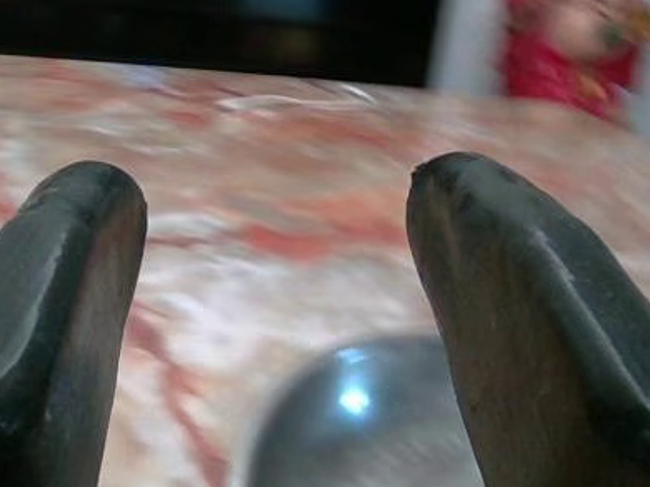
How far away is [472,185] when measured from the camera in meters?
0.09

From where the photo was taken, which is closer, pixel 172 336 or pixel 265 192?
pixel 172 336

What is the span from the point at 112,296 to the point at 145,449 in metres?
0.17

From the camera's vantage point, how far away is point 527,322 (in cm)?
6.9

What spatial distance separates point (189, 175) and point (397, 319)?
230mm

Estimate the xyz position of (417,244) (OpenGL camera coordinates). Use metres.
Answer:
(0.014, 0.000, -0.105)

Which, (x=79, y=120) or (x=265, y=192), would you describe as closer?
(x=265, y=192)

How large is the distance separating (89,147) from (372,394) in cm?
38.3

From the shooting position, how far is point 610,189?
61.9cm

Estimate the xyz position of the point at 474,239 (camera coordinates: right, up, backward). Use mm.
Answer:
(18, 1, -83)

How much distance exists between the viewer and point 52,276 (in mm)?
62

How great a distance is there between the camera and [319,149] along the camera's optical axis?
2.013 feet

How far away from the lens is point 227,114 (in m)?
0.69

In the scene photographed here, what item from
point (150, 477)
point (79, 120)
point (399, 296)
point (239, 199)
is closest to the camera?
point (150, 477)

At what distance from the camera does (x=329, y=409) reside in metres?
0.23

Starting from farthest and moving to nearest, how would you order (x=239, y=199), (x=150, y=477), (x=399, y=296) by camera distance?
(x=239, y=199) → (x=399, y=296) → (x=150, y=477)

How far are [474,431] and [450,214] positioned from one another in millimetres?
28

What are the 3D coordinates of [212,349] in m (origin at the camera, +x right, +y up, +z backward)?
(-0.051, -0.047, -0.294)

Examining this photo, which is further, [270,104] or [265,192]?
[270,104]

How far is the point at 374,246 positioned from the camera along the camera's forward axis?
0.43 metres

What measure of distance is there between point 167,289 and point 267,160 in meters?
0.24

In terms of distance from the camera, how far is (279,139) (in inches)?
24.62

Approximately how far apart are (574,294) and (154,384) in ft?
0.74
